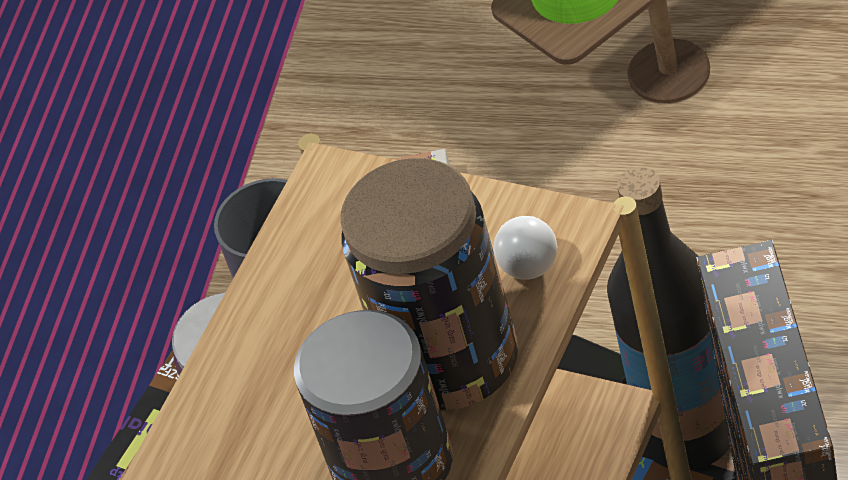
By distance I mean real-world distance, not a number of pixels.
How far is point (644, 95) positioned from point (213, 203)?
3.396 ft

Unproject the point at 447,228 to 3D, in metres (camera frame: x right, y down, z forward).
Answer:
(0.013, -0.007, 1.533)

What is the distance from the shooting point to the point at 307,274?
172.8cm

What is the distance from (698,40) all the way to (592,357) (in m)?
0.357

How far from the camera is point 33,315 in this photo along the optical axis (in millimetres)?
3203

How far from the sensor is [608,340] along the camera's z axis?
2179mm

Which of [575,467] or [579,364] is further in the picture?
[579,364]

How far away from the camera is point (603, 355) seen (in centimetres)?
215.9

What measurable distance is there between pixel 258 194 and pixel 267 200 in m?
0.011

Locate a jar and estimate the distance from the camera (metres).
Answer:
(432,273), 1.536 metres

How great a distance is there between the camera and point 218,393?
168.0cm

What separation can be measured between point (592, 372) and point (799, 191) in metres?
0.247

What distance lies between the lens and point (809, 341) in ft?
7.023

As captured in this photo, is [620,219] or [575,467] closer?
[620,219]

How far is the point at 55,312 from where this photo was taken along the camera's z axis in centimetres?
320.0

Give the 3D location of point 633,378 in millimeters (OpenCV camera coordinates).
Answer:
(157, 104, 2017)

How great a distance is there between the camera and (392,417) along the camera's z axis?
1.526m

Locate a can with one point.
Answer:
(372,400)

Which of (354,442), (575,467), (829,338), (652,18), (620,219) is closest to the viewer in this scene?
(354,442)
